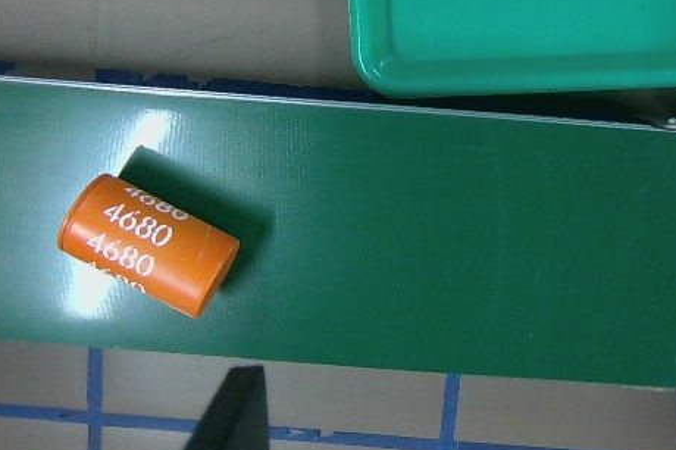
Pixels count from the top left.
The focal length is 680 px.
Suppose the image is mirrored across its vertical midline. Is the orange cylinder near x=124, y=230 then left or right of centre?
right

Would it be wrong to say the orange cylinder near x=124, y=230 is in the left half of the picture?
no

